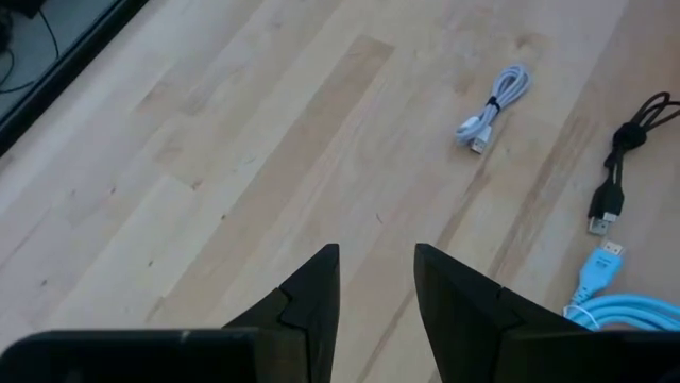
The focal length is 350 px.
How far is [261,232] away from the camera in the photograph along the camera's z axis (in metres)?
0.331

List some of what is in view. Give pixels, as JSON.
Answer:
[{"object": "black cable", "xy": [630, 136]}]

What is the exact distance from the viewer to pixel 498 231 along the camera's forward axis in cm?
29.8

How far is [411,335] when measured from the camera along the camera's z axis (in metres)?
0.282

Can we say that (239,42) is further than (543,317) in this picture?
Yes

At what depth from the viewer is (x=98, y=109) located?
0.416m

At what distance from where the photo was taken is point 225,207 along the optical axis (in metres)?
0.346

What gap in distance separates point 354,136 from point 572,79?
0.723 ft

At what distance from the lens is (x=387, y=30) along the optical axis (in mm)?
389

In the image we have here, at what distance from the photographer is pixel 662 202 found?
0.285 metres

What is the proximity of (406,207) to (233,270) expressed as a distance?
0.565 feet

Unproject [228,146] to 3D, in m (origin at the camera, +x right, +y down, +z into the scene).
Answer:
(-0.123, -0.053, 0.370)

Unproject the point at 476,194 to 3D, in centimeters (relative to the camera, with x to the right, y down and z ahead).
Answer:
(12.1, -0.1, 31.2)

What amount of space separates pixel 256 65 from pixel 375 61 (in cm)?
13.9

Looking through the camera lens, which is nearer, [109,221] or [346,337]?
[346,337]

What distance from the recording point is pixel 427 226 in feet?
1.015

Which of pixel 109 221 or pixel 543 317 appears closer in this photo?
pixel 543 317

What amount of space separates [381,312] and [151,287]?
8.72 inches
